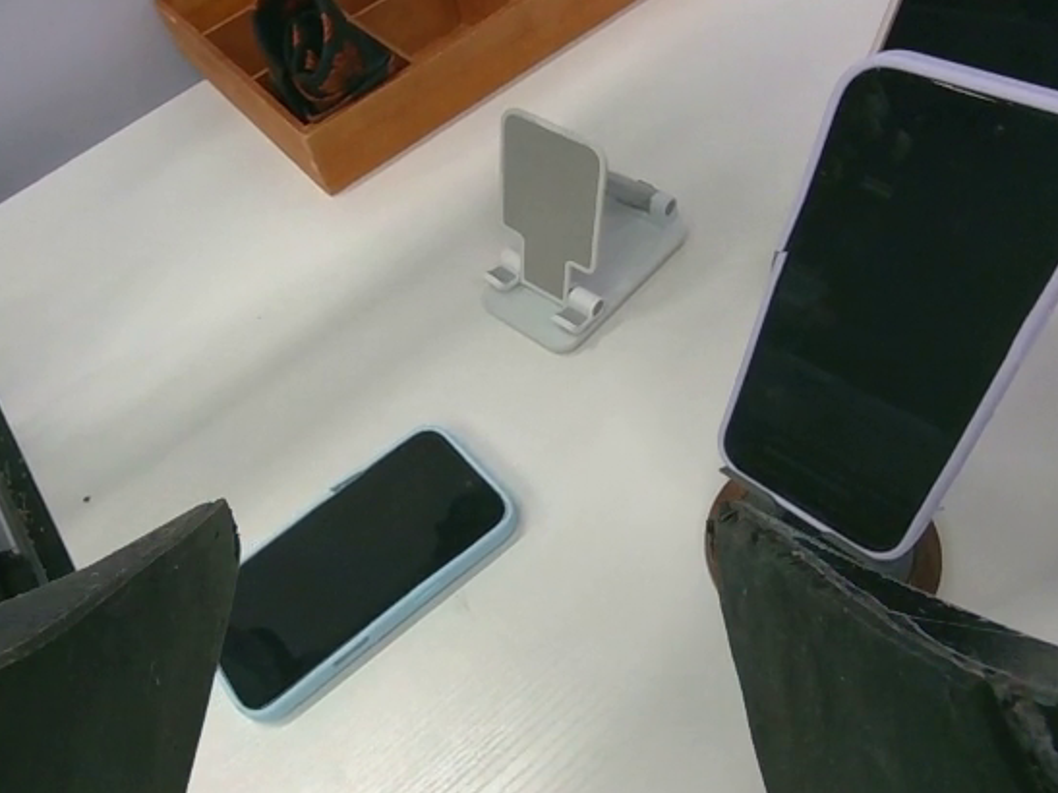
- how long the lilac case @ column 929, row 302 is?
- 149 millimeters
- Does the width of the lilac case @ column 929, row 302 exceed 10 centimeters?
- No
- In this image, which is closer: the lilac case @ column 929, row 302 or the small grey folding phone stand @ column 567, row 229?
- The lilac case
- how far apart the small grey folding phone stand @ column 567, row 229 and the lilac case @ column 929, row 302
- 202 millimeters
